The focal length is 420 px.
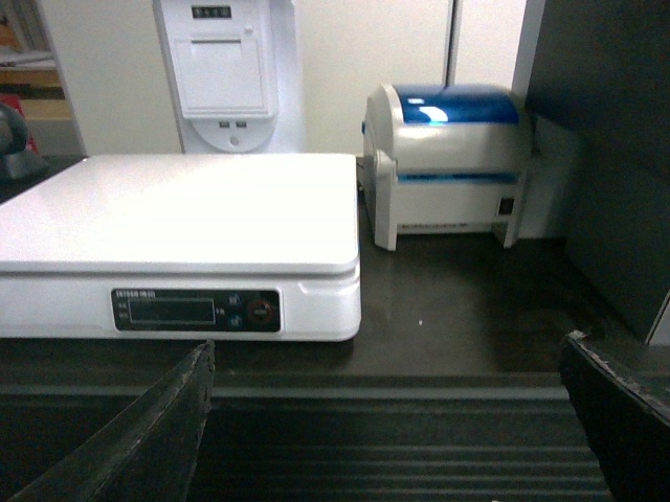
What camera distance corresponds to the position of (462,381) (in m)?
0.342

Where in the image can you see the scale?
[178, 225]

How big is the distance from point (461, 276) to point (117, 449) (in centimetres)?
43.1

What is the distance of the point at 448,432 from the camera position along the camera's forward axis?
0.373 meters

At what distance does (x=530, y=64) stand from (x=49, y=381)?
1.789ft

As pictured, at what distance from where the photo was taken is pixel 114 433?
7.2cm

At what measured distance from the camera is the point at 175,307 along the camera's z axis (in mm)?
327

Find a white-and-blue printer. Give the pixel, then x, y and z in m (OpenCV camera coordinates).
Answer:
(451,162), at (0.117, -0.105, 0.454)

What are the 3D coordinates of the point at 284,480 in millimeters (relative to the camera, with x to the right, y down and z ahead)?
(-54, 205, 395)

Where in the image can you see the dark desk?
[460,315]

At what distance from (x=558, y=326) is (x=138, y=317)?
362 mm

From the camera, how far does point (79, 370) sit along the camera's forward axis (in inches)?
13.48

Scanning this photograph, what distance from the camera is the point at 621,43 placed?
0.988ft

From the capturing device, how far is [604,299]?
42.5cm

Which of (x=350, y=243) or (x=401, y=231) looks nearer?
(x=350, y=243)

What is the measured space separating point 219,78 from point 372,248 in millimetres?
299

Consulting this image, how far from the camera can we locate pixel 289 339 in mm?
342

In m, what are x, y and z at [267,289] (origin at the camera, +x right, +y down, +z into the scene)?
(-0.057, 0.022, 0.322)

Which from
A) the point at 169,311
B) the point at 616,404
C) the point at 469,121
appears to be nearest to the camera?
the point at 616,404

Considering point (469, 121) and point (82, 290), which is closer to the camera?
point (82, 290)
